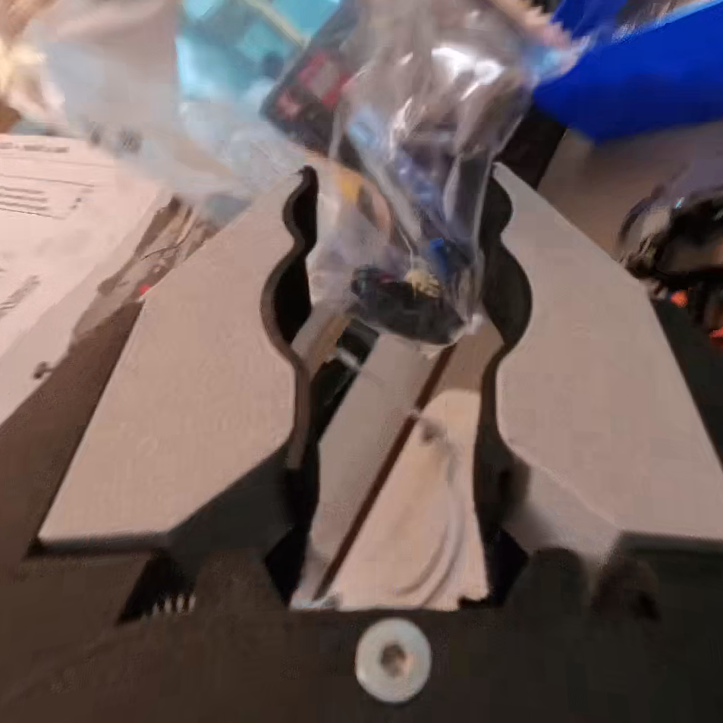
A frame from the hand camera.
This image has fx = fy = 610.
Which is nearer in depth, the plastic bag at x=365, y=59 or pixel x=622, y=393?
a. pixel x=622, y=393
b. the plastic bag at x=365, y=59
a
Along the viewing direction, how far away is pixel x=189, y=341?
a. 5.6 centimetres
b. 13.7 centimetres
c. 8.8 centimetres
c
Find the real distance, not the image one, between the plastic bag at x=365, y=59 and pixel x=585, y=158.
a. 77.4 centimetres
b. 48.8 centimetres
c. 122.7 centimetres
b
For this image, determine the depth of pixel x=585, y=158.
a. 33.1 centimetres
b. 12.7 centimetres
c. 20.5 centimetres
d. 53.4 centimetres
d
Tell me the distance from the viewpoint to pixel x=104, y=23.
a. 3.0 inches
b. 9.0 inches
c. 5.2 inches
c
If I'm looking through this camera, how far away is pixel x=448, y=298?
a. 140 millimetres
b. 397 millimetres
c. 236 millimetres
a
